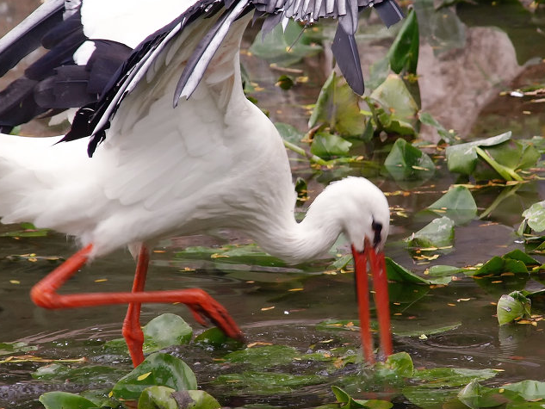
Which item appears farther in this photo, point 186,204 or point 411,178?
point 411,178

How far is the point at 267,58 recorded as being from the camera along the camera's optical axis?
15796mm

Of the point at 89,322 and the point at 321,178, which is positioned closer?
the point at 89,322

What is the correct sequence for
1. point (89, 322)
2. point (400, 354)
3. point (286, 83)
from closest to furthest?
1. point (400, 354)
2. point (89, 322)
3. point (286, 83)

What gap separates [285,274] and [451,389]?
2.56m

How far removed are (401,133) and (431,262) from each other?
2836 mm

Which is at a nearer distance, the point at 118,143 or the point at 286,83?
the point at 118,143

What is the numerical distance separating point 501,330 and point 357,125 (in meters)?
4.21

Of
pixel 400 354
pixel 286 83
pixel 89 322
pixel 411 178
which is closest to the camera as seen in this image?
pixel 400 354

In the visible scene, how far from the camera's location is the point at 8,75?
1564 cm

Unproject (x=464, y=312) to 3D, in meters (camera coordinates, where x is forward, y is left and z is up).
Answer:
(8.96, -0.74, -0.42)

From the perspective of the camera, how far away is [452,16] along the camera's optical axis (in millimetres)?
17069

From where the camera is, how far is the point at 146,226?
877 cm

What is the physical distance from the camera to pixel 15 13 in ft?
59.9

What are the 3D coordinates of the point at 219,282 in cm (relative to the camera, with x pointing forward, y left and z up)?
(990, 23, -33)

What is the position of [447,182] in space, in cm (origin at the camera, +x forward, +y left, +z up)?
(1165, -88, 11)

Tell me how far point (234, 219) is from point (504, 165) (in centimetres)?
268

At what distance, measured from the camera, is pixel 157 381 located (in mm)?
7752

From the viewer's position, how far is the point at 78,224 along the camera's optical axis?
29.1ft

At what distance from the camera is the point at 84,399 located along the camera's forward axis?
295 inches

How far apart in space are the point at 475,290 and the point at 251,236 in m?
0.93

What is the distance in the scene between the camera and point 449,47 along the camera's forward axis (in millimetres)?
15755

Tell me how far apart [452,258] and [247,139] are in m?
1.77
